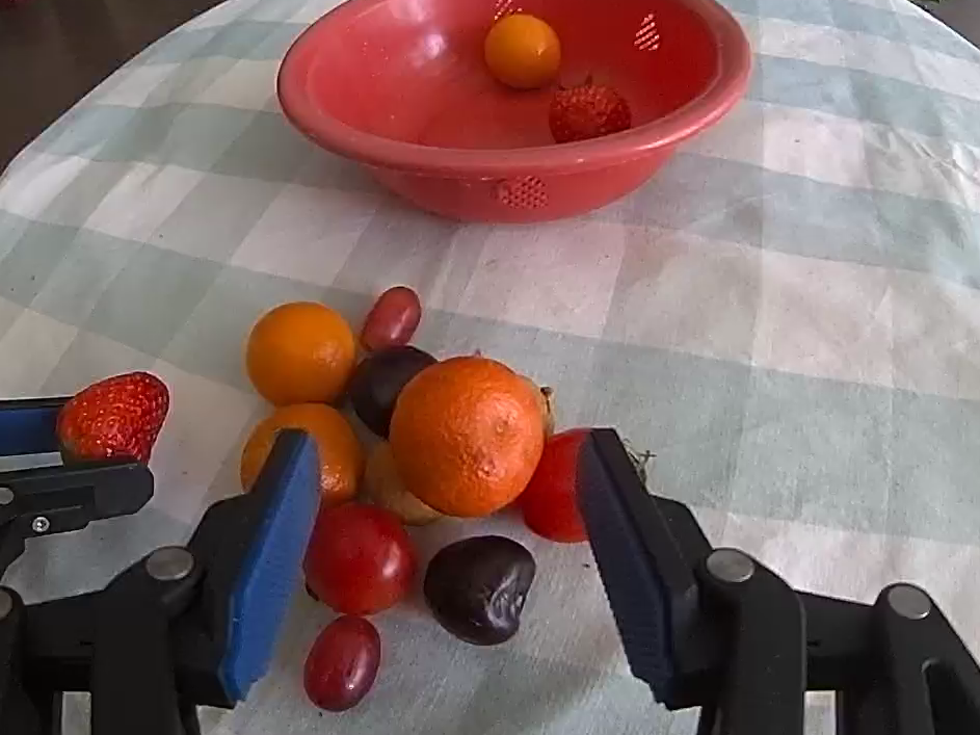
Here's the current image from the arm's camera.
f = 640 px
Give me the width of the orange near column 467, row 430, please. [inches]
1.4 in

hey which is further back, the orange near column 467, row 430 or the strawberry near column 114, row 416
the strawberry

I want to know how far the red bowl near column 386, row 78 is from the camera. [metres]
0.305 m

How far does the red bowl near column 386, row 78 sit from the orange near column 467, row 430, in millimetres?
213 mm

